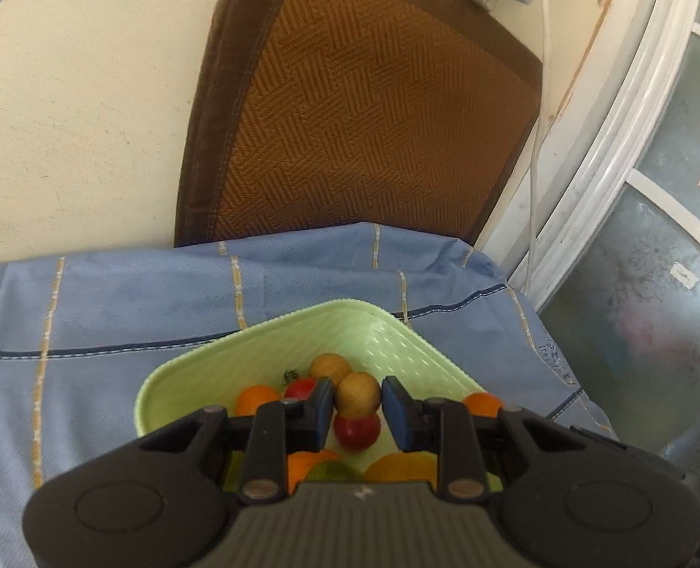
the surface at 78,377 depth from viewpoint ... 16 cm
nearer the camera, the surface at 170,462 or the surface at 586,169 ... the surface at 170,462
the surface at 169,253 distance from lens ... 25 cm
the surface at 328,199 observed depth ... 31 cm
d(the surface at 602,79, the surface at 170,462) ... 56 cm
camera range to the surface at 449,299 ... 37 cm
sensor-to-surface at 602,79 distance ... 31 cm
